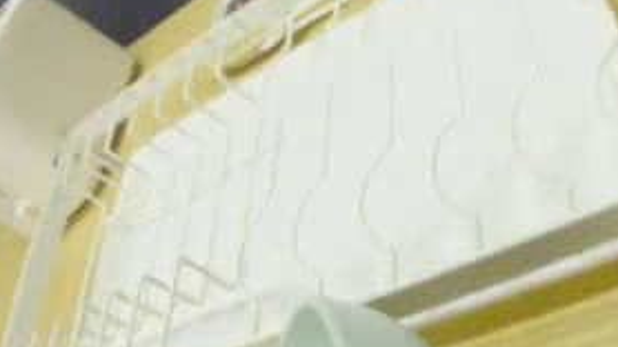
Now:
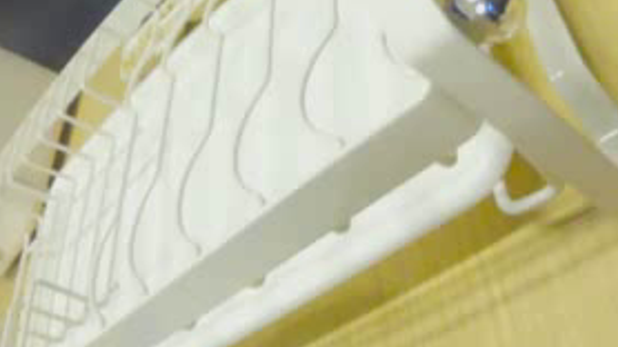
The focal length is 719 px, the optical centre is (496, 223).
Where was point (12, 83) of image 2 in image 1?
[84, 50]
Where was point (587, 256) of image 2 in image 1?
out of view
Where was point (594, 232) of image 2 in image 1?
out of view
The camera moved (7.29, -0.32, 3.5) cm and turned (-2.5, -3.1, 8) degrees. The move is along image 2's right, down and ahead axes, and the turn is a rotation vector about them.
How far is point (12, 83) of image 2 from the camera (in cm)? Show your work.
In image 1: (84, 50)
Lens distortion: too large to triangulate
Depth: about 55.5 cm
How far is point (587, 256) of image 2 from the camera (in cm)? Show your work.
In image 1: out of view, so can't triangulate
Depth: about 20.0 cm
